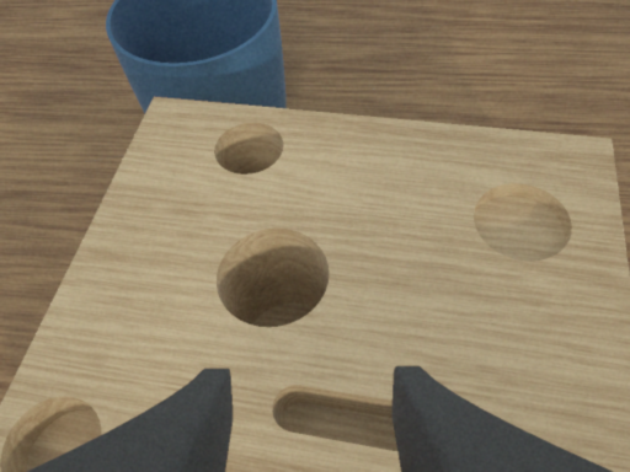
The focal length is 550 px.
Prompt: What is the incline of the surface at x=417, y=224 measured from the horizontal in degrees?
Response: approximately 0°

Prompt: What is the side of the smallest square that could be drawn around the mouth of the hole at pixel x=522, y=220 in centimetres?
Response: approximately 3.2 cm

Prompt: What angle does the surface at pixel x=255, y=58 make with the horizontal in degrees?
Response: approximately 89°

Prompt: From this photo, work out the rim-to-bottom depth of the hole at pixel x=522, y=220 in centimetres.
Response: approximately 0.7 cm

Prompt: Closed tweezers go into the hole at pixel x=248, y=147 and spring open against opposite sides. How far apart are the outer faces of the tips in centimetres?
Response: approximately 2.7 cm

